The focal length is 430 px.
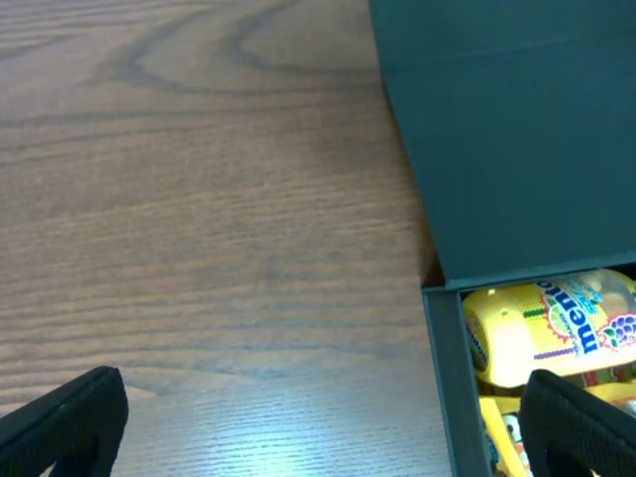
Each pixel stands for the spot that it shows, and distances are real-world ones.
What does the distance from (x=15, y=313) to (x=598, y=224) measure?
39.4 cm

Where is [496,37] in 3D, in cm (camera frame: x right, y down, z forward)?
(13.4, -15.1, 32.1)

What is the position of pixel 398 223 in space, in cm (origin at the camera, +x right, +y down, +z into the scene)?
(5.8, -1.1, 31.1)

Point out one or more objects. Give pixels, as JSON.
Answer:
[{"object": "container", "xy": [449, 384]}]

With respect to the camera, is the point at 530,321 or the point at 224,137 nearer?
the point at 530,321

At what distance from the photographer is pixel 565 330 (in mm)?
223

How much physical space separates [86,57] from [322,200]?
22.0 centimetres

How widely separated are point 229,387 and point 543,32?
0.35m

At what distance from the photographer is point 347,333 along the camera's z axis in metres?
0.30

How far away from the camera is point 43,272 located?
0.32 m

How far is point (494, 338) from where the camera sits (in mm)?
227

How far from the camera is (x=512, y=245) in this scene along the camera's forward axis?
0.23 metres

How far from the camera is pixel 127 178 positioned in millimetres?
325

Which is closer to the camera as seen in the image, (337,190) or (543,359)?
(543,359)

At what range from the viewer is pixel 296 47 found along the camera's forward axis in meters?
0.33

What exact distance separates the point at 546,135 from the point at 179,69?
0.27 metres

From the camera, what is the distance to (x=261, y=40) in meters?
0.33

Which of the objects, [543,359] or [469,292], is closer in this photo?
[543,359]
